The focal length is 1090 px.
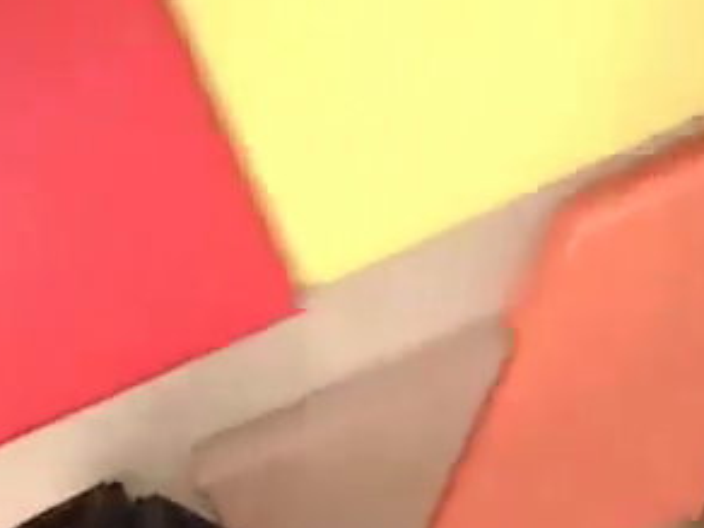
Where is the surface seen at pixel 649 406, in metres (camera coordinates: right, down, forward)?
(0.030, 0.015, 0.119)

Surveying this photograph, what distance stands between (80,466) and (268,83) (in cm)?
4.8

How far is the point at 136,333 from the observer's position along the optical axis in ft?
0.376

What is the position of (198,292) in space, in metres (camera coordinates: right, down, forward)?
(-0.016, 0.003, 0.114)

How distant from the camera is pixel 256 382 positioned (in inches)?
4.71

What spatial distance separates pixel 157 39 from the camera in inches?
4.19

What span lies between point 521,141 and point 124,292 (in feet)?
0.140

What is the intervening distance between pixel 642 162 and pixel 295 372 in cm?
4.1

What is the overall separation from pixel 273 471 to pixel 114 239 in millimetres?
31

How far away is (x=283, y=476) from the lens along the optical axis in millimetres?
120

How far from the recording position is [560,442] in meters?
0.120

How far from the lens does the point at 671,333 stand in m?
0.117

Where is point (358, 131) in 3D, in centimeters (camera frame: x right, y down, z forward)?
(0.0, -1.3, 10.9)

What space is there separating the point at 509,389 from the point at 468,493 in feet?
0.042

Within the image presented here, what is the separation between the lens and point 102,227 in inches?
4.38

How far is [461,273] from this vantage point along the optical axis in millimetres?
119

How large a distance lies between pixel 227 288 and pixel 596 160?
3.9 centimetres

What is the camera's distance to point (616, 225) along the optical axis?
0.113 metres
